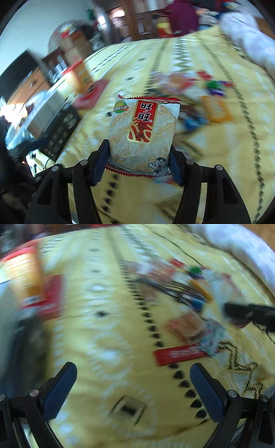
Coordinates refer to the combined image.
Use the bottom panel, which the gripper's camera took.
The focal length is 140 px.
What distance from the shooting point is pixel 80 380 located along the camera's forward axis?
0.613 feet

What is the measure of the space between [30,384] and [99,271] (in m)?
0.370

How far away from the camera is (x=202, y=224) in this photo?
0.578 meters

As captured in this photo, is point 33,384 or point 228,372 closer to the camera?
point 33,384

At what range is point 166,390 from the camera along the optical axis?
7.48 inches

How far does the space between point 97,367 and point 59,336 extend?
0.104 m

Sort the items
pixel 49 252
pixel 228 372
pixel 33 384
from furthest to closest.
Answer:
pixel 49 252
pixel 228 372
pixel 33 384

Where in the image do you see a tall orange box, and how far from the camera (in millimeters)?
(26,275), 180 millimeters

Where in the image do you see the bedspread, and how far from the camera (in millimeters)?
(100,330), 248 millimeters

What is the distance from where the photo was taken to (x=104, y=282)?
0.347 m

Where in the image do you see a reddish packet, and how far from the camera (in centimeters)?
(188, 323), 27.8 centimeters

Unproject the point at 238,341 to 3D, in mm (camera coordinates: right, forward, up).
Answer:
(241, 255, -17)

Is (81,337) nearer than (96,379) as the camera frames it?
No

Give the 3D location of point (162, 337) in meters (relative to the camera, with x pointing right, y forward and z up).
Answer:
(0.048, 0.255, -0.003)

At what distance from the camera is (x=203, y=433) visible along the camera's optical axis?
14.7cm

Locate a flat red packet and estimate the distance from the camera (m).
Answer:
(52,297), 0.274 m

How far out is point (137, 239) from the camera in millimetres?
616

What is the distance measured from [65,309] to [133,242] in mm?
533

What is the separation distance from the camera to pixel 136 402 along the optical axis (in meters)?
0.176

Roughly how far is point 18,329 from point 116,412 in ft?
0.612

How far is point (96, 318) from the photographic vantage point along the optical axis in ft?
0.869

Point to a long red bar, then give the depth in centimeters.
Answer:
(180, 355), 23.0 centimeters
